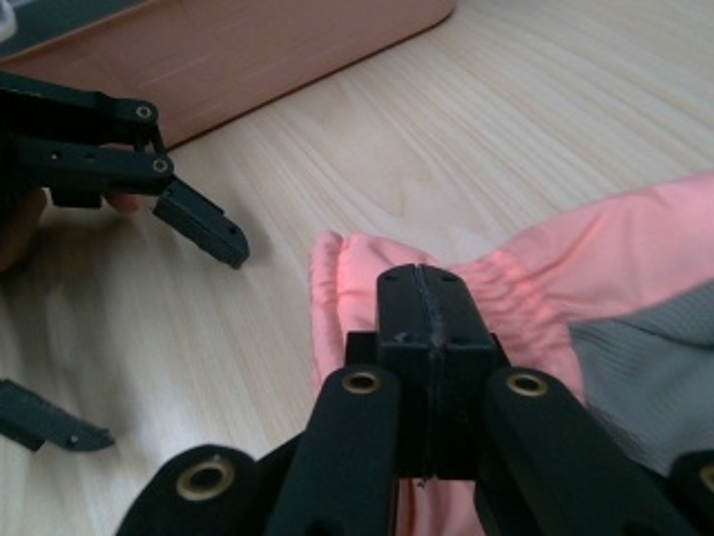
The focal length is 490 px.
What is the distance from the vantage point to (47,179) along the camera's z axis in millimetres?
170

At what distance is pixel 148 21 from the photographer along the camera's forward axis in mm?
208

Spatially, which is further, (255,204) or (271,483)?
(255,204)

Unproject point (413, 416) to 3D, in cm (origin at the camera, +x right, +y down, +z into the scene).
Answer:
(0.9, 2.4, 7.9)

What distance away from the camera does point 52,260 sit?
0.776ft

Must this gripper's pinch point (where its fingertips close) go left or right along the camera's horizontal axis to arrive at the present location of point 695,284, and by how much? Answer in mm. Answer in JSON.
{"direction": "right", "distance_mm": 81}

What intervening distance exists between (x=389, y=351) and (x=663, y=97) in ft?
0.700

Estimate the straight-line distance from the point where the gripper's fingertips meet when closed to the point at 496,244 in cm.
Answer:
9.1

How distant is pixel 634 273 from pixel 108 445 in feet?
0.563

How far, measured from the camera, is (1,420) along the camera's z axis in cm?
14.9

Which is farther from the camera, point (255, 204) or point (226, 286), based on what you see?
point (255, 204)

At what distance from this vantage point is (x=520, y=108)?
0.230 metres

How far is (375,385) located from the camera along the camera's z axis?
0.072 metres

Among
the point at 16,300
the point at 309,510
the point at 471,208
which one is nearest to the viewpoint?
the point at 309,510

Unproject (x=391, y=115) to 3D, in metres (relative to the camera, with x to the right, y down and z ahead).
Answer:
(0.018, -0.078, 0.246)

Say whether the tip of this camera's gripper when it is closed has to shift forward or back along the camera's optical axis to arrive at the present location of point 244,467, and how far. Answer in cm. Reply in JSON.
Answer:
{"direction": "back", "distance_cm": 5.3}

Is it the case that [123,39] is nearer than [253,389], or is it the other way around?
[253,389]

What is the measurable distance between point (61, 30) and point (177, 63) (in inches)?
1.85

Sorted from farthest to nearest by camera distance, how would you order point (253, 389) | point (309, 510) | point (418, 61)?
point (418, 61)
point (253, 389)
point (309, 510)

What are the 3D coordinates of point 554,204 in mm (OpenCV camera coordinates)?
(81, -26, 196)

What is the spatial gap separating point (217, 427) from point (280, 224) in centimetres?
9.1

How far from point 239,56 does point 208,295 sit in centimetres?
12.1

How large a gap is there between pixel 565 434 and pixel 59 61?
0.761ft

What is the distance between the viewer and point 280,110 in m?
0.266

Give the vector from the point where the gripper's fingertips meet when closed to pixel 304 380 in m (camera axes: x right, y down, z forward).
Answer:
(-0.030, 0.032, 0.063)

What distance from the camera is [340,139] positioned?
243 mm

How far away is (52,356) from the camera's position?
204mm
